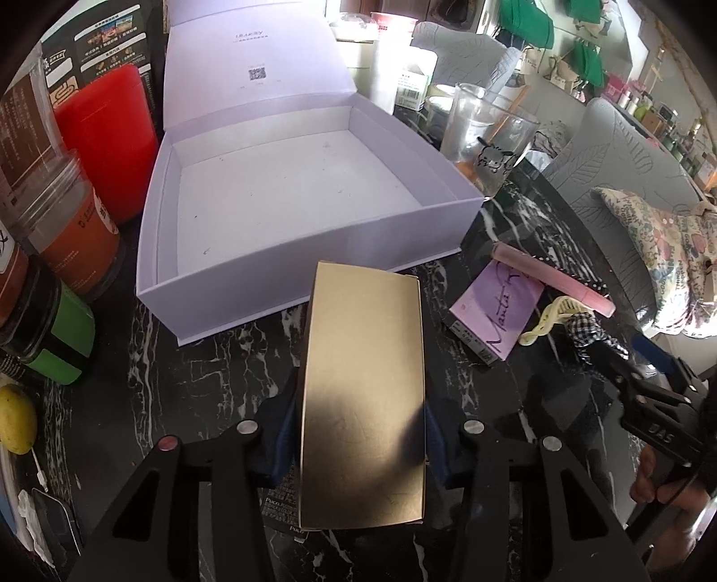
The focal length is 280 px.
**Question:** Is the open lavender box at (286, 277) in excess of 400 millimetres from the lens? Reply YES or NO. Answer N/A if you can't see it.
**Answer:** NO

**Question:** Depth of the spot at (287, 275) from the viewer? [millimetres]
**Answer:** 148

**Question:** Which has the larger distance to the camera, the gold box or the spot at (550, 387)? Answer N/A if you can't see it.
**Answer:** spot at (550, 387)

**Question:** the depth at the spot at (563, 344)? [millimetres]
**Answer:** 182

